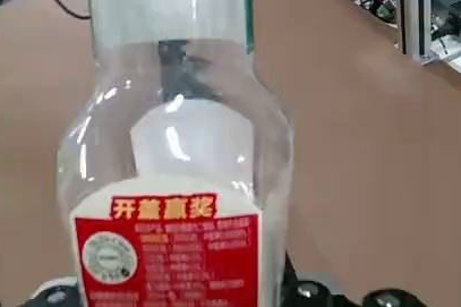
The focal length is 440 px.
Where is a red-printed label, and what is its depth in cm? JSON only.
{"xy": [165, 265], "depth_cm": 9.6}
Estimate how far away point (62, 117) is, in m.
0.920
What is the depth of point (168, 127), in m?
0.099
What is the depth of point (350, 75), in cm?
75.6
